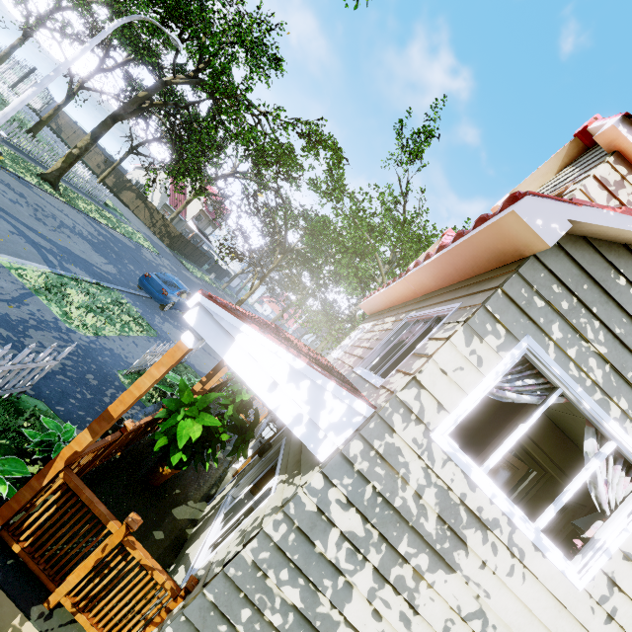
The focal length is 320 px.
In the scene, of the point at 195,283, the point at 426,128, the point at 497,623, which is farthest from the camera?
the point at 426,128

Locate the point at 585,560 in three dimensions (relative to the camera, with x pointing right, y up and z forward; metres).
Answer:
(2.57, -2.34, 3.02)

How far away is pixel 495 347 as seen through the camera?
122 inches

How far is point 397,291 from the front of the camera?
711 cm

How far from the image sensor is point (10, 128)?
1603 cm

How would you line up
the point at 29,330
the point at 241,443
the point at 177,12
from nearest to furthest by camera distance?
the point at 241,443 < the point at 29,330 < the point at 177,12

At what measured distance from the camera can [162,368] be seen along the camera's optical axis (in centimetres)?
313

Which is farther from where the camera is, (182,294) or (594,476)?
(182,294)

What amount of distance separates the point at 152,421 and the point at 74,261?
9632mm

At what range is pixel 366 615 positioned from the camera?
2.90m

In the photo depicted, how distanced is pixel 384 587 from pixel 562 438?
5156mm

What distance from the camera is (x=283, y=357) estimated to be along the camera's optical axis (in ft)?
9.98

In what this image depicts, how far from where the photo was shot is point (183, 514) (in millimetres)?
5262

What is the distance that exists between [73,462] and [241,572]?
6.98ft

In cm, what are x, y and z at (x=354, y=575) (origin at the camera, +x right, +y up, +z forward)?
(35, -239, 292)

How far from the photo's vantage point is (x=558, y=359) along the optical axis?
3129mm

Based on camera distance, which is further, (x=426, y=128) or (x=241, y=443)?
(x=426, y=128)

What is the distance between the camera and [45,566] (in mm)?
3020

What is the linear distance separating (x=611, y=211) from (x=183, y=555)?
21.3 feet

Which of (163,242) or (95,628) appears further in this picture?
(163,242)

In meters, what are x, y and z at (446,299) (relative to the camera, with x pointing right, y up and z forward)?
(1.80, 0.22, 4.34)

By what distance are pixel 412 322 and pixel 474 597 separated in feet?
11.4

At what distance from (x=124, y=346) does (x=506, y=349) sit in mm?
9767
